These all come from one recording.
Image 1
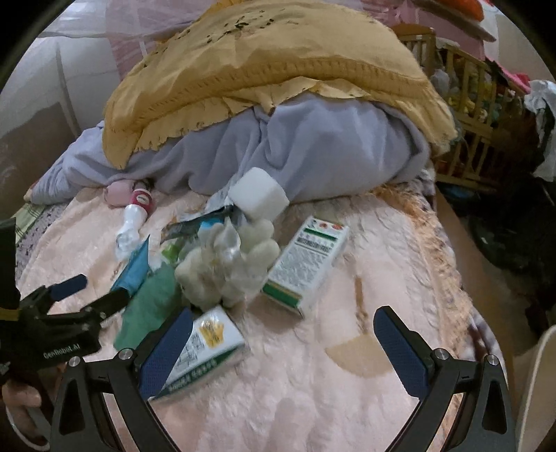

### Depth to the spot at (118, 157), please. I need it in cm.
33.2

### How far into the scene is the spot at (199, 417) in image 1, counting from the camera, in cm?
14.0

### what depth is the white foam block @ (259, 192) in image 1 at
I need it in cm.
17.3

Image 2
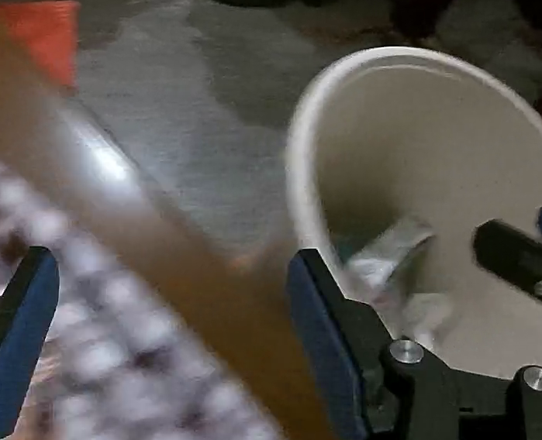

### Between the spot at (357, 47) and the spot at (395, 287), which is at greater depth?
spot at (357, 47)

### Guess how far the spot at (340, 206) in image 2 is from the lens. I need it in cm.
48.5

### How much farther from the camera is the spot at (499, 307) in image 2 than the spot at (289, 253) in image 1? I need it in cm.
18.4

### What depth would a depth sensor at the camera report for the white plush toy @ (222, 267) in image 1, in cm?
17.4

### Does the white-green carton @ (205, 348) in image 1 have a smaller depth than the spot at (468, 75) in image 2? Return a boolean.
true

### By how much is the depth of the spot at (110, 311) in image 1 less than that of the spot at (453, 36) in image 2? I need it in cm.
78.4

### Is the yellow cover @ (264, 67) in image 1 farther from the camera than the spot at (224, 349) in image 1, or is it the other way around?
yellow cover @ (264, 67) in image 1

